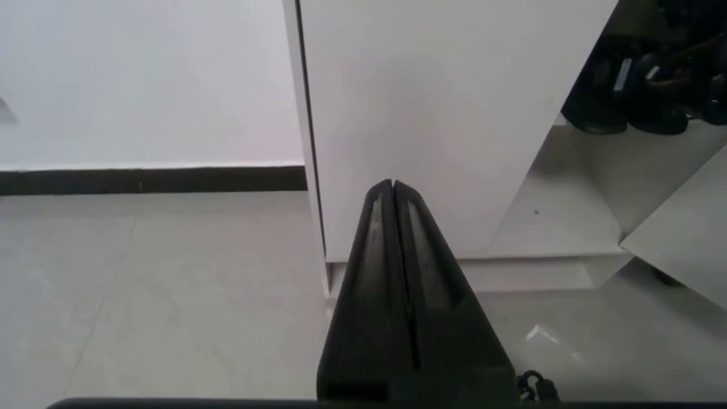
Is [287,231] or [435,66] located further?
[287,231]

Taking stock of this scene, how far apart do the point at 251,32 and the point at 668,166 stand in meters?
0.59

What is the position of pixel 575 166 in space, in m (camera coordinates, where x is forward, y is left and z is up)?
(0.619, -0.367, 0.074)

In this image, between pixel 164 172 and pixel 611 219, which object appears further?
pixel 164 172

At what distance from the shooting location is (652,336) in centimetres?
61.7

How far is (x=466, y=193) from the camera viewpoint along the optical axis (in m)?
0.42

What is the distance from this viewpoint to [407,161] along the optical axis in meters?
0.38

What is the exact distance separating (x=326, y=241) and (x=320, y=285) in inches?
7.45

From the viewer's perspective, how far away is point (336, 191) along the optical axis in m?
0.40

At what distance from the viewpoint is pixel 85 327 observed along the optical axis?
0.59m

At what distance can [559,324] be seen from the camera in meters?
0.62

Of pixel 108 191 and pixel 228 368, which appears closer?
pixel 228 368

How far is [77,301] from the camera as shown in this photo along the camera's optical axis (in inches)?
24.01

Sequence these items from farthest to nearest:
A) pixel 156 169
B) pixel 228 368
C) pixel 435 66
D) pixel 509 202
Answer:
pixel 156 169 → pixel 228 368 → pixel 509 202 → pixel 435 66

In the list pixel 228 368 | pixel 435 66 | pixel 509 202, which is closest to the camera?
pixel 435 66

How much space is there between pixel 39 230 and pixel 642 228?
3.327 feet

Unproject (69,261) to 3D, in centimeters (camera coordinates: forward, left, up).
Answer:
(64.8, 51.5, -9.3)

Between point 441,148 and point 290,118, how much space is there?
1.111 ft

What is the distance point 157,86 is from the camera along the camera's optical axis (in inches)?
22.47

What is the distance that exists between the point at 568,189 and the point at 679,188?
15.2 cm

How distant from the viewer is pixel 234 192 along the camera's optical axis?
73.0 centimetres

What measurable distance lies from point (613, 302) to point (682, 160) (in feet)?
1.01

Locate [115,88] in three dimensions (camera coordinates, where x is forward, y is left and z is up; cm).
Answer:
(57.0, 38.2, 19.0)
